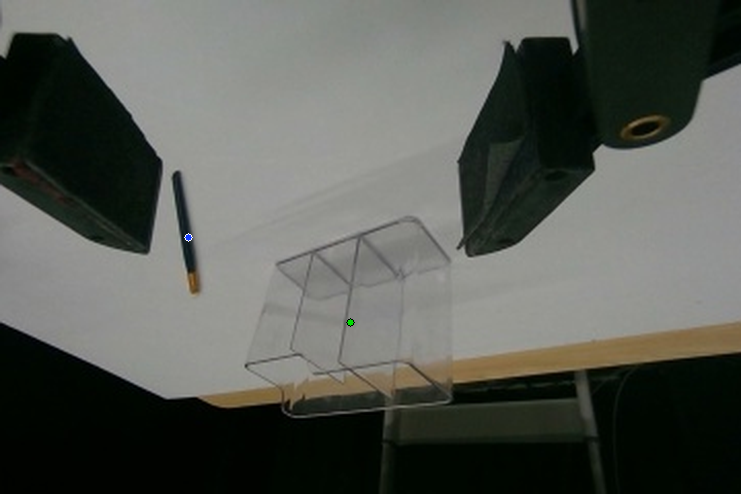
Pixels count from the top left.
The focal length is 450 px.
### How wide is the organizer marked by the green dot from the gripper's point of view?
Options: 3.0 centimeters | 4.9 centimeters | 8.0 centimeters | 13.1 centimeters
13.1 centimeters

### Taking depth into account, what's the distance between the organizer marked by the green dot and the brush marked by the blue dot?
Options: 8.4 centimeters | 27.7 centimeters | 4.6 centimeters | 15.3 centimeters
15.3 centimeters

